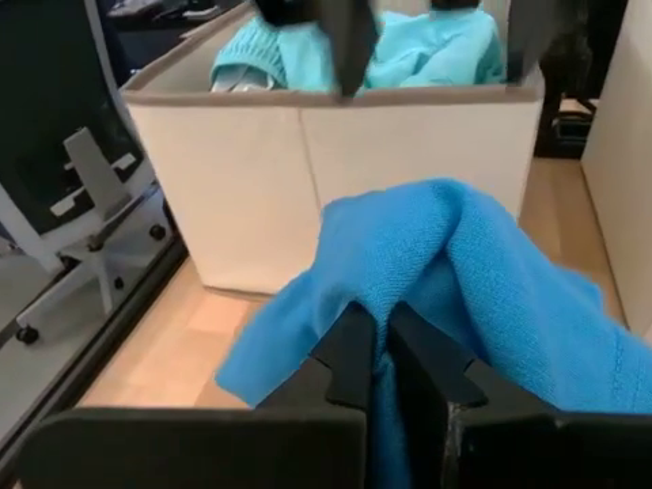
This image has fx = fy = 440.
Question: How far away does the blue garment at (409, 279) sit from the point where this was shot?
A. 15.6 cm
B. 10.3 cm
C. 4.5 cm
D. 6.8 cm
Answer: B

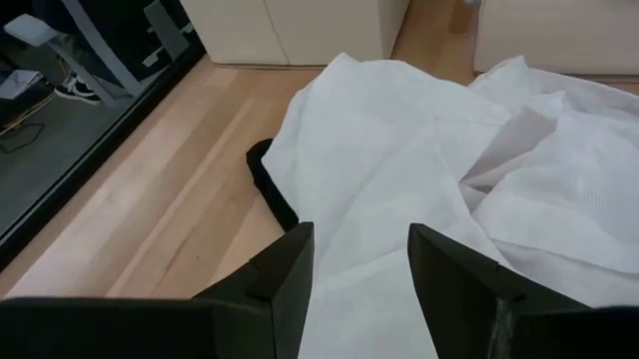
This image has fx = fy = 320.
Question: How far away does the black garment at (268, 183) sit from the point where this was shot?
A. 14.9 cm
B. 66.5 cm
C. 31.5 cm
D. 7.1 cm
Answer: C

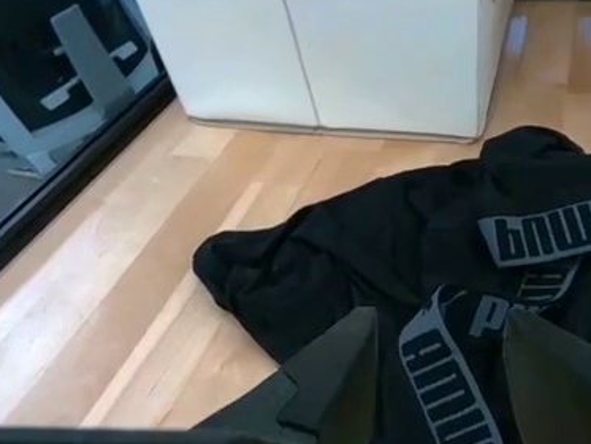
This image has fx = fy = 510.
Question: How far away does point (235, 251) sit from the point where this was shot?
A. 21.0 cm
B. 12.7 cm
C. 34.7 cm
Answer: C

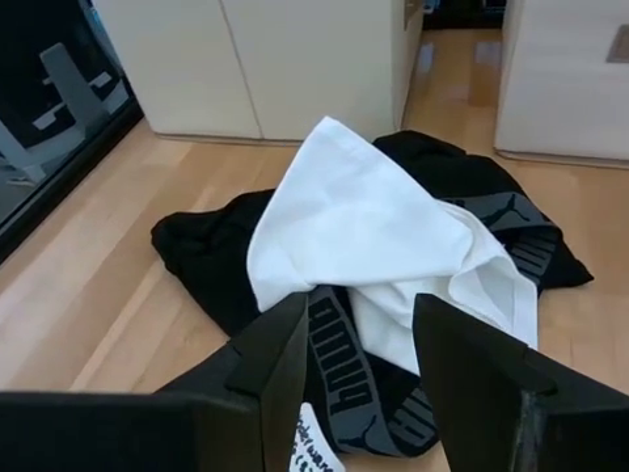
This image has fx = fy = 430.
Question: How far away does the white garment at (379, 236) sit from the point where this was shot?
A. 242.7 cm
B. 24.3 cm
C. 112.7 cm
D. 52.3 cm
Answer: B

